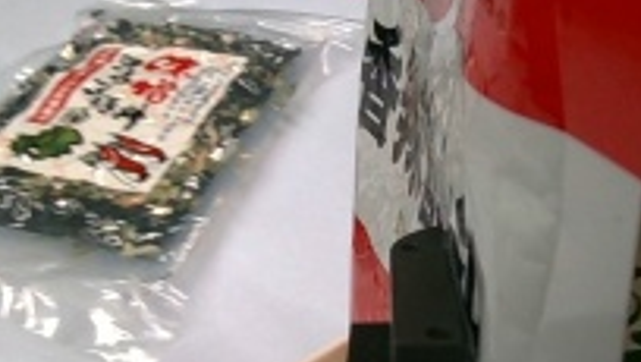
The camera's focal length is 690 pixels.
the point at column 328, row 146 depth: 37.3 centimeters.
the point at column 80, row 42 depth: 45.5 centimeters.
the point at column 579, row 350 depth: 5.5 centimeters.
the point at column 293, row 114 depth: 39.6 centimeters.
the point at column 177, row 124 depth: 37.6 centimeters.
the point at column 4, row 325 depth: 30.7 centimeters.
